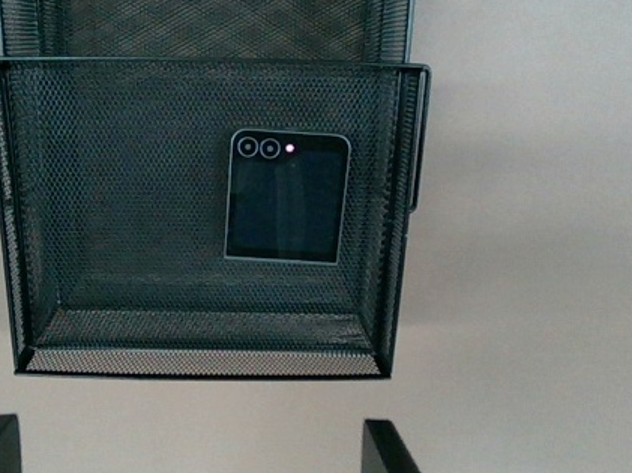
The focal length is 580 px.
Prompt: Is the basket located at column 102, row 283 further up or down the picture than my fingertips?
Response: up

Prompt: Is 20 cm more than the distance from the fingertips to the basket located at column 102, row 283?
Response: no

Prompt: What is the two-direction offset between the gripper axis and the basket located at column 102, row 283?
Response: left by 10.0 cm, down by 3.3 cm

